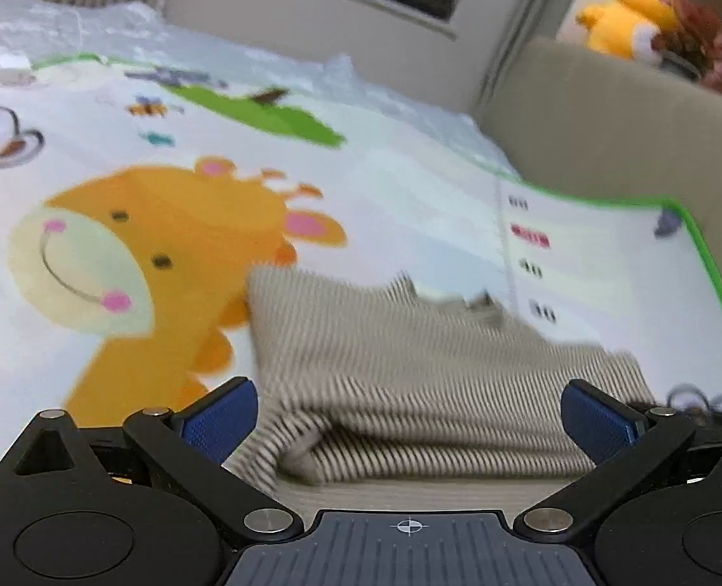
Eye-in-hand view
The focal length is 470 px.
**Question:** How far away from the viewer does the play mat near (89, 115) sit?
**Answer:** 0.448m.

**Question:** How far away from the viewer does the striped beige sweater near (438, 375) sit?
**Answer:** 0.261m.

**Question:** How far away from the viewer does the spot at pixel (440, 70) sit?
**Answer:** 1.928m.

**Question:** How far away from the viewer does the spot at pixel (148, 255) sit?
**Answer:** 0.303m.

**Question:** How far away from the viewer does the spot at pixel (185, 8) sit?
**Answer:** 1.722m.

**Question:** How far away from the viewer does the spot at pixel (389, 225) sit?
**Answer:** 0.468m.

